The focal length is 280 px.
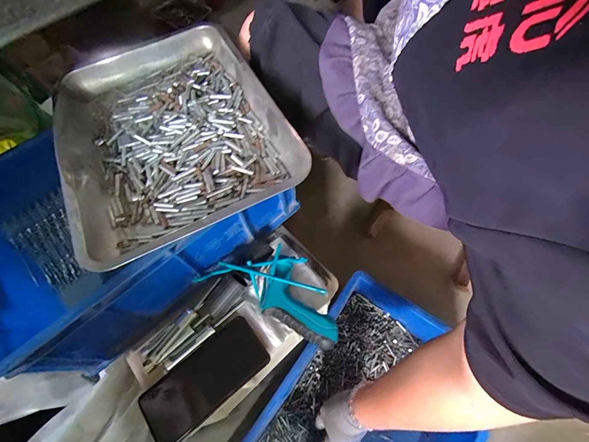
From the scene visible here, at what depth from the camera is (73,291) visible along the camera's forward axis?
0.45 metres

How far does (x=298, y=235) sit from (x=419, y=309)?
363 mm

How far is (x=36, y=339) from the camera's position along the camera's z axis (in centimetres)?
27.4

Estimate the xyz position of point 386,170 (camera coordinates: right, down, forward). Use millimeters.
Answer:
(106, -58, 326)

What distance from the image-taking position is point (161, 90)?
0.41 meters

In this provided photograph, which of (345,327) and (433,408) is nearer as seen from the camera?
(433,408)

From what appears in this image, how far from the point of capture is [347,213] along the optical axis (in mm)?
794

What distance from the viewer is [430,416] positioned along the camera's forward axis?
30.5cm

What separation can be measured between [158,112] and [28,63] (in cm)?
39.0

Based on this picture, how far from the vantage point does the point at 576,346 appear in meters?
0.16

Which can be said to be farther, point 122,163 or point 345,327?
point 345,327

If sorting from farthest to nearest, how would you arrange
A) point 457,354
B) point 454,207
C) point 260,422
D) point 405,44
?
point 260,422, point 457,354, point 405,44, point 454,207

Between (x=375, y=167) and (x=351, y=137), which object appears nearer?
(x=375, y=167)

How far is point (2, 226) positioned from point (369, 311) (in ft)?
2.20

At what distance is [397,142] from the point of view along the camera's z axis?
317 millimetres

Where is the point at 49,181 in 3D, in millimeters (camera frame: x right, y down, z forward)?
(-397, -64, 460)

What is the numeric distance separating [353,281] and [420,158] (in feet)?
0.99

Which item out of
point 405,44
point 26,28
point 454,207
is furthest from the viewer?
point 26,28

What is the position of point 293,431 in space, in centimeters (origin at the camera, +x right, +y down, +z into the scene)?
(-0.2, 40.4, 54.5)

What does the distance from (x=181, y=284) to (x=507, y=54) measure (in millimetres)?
414

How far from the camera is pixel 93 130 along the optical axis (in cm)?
39.1

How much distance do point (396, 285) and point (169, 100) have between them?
0.62 metres

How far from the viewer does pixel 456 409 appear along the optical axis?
27.6 centimetres
